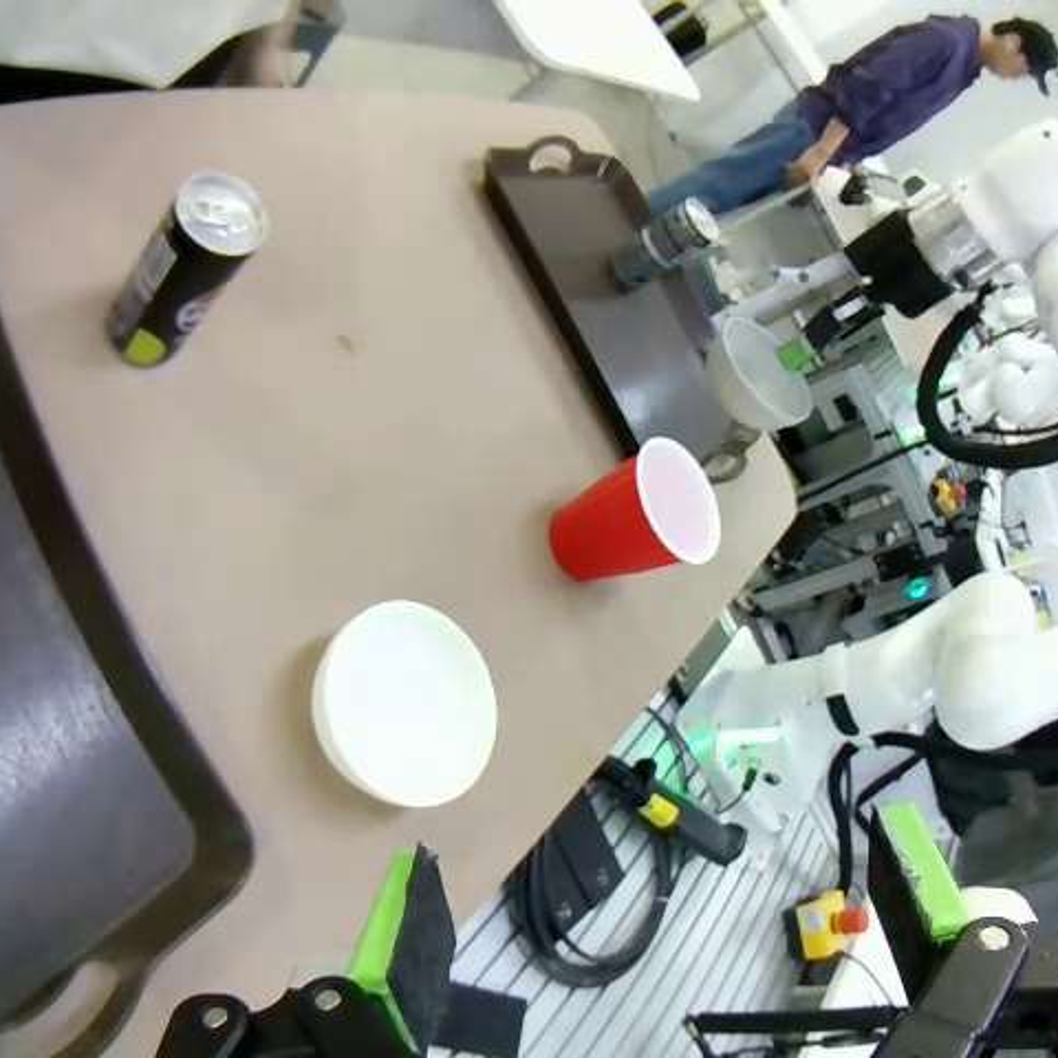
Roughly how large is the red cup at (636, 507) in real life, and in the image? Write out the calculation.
Actual size ≈ 12.4 cm
Edge pixels: (553, 520), (712, 496)
Apparent size = √((712 − 553)² + (520 − 496)²) = 161 px
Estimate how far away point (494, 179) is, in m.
0.680
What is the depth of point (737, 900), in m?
0.896
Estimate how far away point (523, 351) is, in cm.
67.3
